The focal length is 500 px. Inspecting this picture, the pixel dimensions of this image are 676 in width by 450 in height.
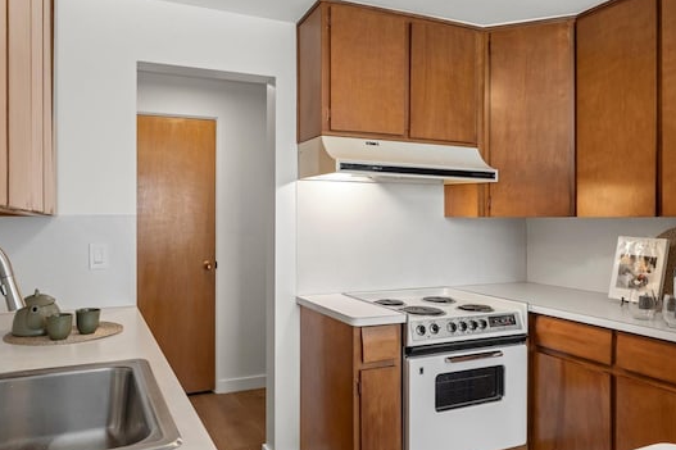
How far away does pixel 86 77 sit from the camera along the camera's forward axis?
7.55ft

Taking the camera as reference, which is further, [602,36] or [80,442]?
[602,36]

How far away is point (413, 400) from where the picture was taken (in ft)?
7.51

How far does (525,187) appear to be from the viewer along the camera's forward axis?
2880 millimetres

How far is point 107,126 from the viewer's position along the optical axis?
235cm

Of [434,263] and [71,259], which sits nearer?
[71,259]

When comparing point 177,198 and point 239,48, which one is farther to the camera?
point 177,198

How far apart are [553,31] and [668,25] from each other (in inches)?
24.5

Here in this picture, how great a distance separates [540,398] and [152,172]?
9.69ft

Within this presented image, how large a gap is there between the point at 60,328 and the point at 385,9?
82.6 inches

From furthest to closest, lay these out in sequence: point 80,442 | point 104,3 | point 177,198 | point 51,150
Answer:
point 177,198, point 104,3, point 51,150, point 80,442

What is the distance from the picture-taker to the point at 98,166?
233cm

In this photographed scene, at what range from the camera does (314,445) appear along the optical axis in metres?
2.60

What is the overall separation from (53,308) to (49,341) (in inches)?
6.6

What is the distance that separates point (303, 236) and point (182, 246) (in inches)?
56.4

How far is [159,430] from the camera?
992 mm

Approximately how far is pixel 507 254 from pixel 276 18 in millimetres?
2080

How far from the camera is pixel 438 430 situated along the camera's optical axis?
233 cm

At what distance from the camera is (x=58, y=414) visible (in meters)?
1.31

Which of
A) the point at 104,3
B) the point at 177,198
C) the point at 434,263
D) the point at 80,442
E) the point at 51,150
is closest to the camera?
the point at 80,442

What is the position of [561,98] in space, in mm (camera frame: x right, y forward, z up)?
(1226, 2816, 699)

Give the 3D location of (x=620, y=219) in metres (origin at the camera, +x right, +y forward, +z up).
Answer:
(1.58, 2.89, 0.03)

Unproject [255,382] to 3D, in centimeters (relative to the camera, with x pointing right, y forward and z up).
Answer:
(-66, 402, -126)
